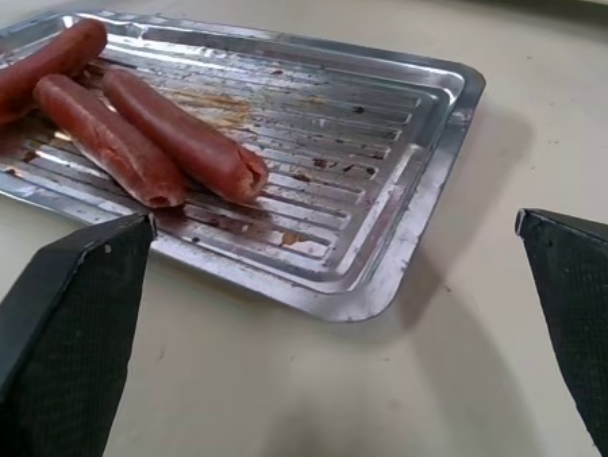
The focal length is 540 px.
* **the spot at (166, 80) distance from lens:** 24.7 centimetres
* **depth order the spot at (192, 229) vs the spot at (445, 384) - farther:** The spot at (192, 229)
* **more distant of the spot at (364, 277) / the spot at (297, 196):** The spot at (297, 196)
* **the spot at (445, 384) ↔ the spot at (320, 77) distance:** 16.0 centimetres
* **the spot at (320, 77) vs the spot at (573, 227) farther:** The spot at (320, 77)
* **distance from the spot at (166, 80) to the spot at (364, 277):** 16.1 centimetres
